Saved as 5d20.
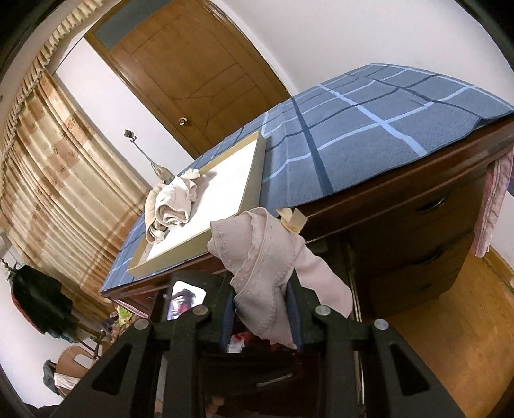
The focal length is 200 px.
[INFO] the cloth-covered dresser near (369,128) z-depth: 20 cm
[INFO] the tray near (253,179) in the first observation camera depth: 26 cm
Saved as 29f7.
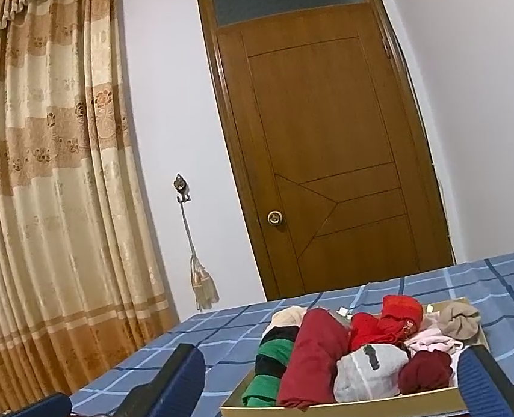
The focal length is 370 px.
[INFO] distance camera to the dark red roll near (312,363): 38 cm
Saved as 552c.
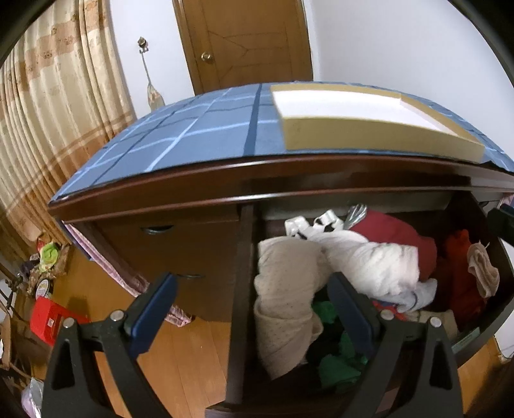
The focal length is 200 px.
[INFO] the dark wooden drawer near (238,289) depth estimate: 16 cm
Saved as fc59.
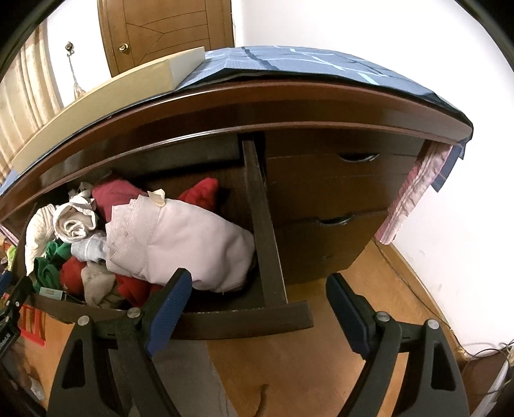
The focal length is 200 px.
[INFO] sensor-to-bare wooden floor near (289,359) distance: 61 cm
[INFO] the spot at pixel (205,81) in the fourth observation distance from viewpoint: 13 cm
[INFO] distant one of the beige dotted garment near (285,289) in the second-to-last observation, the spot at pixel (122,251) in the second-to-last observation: the spot at pixel (122,251) in the second-to-last observation
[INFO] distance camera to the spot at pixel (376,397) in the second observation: 33 cm
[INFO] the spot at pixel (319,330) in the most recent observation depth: 67 cm
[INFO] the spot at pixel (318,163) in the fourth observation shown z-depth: 28 cm
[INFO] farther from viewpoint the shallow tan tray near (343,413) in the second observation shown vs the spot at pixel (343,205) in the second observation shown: the spot at pixel (343,205) in the second observation shown
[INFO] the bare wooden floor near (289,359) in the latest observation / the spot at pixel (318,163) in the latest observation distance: 70 cm
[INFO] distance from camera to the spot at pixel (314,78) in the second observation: 163 cm
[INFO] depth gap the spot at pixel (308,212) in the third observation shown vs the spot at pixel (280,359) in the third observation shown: 17 cm
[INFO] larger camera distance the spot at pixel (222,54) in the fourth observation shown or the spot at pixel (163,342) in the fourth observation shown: the spot at pixel (222,54) in the fourth observation shown
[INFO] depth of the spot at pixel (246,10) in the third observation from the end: 168 cm
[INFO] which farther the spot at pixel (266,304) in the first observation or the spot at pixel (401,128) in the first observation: the spot at pixel (401,128) in the first observation
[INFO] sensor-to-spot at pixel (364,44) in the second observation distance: 162 cm
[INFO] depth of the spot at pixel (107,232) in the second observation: 153 cm
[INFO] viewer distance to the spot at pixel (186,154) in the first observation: 140 cm
